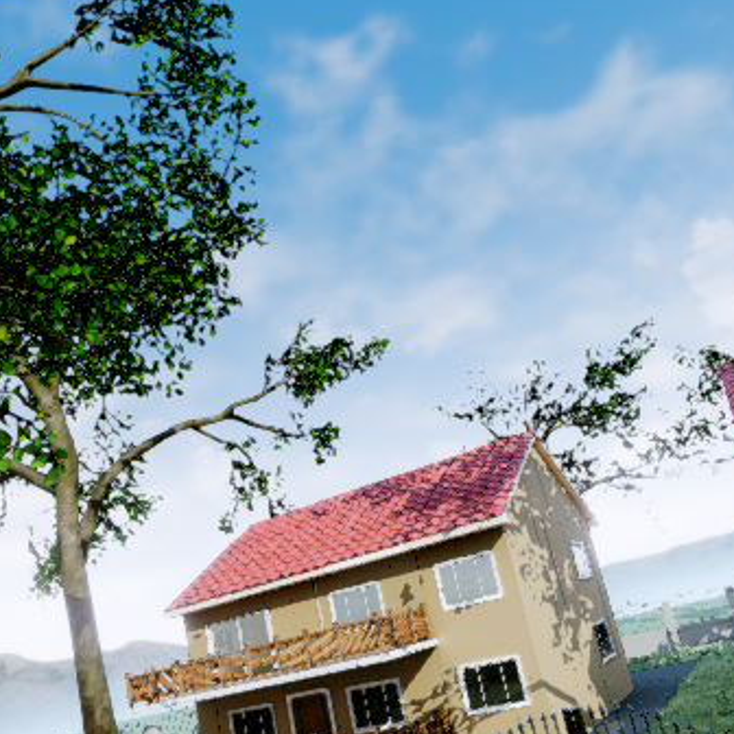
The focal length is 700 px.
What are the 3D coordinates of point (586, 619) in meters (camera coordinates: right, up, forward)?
(7.87, -9.10, 23.65)

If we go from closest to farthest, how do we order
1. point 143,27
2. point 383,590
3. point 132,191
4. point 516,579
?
point 132,191 → point 143,27 → point 516,579 → point 383,590

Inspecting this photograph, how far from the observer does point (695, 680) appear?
24009 millimetres

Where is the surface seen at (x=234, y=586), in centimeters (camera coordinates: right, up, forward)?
(-456, -785, 2430)

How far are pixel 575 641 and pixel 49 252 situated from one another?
18.9 m

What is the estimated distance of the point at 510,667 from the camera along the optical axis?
18940 millimetres

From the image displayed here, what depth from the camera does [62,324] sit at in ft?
41.0

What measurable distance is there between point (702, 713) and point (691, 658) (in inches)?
484

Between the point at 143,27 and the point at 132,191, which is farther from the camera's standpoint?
the point at 143,27

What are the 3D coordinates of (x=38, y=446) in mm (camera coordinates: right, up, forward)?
(-2763, -724, 6118)

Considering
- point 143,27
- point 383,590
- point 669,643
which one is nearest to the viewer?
point 143,27

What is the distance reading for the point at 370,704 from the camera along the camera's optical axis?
68.9 feet

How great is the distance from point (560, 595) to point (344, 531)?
764cm

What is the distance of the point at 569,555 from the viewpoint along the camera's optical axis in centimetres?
2451

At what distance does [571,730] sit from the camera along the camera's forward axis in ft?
28.2

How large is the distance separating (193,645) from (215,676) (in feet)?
15.8

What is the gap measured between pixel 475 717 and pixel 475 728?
0.30 meters

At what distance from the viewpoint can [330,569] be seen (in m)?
22.0

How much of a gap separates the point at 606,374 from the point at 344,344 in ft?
53.6

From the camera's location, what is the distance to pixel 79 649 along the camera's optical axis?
2505 centimetres

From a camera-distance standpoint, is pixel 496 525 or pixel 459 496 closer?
pixel 496 525

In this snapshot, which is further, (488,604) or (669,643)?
(669,643)

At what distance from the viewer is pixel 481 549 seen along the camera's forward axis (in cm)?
2013
